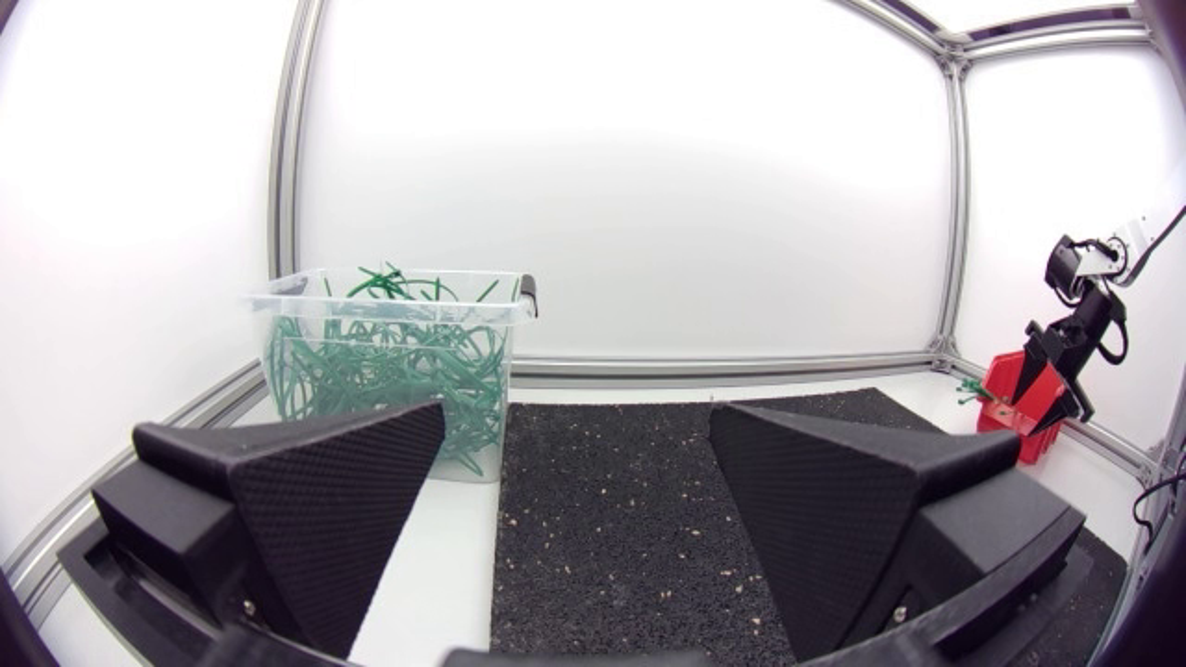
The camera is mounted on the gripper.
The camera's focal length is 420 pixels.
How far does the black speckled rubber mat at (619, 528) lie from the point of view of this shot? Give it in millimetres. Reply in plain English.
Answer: 294 mm from the camera.
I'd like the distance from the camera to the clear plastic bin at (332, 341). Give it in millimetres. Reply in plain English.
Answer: 309 mm, roughly.
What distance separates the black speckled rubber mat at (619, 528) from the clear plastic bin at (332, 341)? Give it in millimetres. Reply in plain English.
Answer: My estimate is 278 mm.
